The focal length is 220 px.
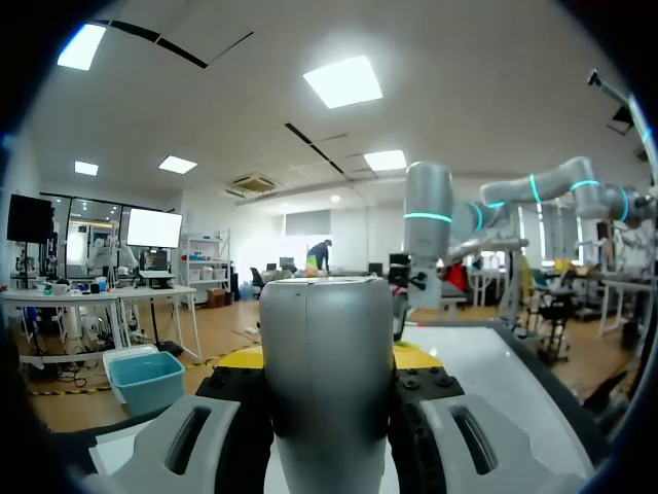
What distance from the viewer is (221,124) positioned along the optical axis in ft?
6.688

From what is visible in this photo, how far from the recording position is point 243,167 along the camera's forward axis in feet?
10.902

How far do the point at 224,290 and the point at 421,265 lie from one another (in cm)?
462.7

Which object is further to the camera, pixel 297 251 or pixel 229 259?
pixel 297 251

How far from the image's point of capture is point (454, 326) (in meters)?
0.686

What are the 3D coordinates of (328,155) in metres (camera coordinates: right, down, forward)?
(-0.086, -1.539, 3.161)

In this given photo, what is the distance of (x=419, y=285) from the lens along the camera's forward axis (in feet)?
1.202

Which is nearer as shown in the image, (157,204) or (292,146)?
(292,146)

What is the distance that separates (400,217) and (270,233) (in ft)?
11.370

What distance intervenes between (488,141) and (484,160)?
0.611 metres

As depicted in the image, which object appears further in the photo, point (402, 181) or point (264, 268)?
point (264, 268)

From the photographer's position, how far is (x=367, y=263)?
4891mm

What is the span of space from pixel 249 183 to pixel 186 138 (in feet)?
6.383

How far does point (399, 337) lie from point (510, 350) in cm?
36.1

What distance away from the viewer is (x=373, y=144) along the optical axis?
2.799 metres

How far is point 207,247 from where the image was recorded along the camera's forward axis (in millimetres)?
4406

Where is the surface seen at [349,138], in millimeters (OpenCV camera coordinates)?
(203, -1568, 2646)

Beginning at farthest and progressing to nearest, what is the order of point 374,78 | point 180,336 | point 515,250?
point 180,336
point 515,250
point 374,78

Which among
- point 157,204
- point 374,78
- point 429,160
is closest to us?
point 374,78

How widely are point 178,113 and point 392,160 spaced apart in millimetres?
3144

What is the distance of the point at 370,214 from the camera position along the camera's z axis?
493.5cm

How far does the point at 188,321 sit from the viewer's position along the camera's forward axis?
2.782 meters

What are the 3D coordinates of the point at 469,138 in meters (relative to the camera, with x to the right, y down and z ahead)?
(1.845, -1.584, 2.241)
